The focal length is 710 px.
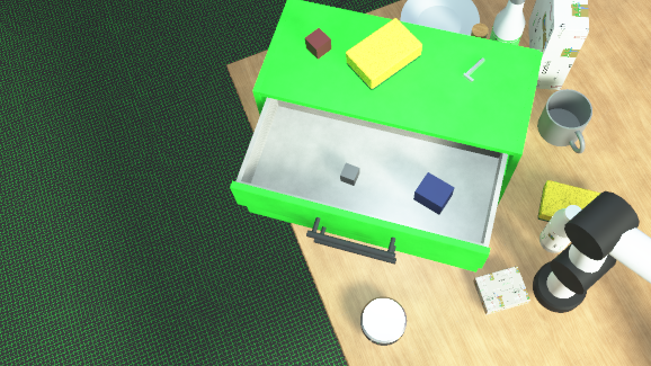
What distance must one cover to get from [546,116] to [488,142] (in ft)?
1.040

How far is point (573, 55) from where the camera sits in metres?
1.387

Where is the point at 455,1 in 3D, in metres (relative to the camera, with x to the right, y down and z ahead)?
(0.293, -0.409, 1.597)

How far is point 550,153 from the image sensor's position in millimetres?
1458

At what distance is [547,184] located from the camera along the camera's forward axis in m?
1.398

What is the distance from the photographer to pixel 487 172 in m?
1.233

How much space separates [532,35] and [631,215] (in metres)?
0.616

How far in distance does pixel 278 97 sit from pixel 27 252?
145.3cm

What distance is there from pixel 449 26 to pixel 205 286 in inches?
44.78

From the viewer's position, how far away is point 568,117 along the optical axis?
58.35 inches

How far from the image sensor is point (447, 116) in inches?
46.33

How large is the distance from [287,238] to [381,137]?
3.482 feet

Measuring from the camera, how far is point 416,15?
1.595 m

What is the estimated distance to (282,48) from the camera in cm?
124.4

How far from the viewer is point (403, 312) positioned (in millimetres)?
1318

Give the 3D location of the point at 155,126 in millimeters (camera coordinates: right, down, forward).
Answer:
(-585, -195, 2452)

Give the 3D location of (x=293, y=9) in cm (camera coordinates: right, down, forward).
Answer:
(-5.8, -31.3, 127.4)
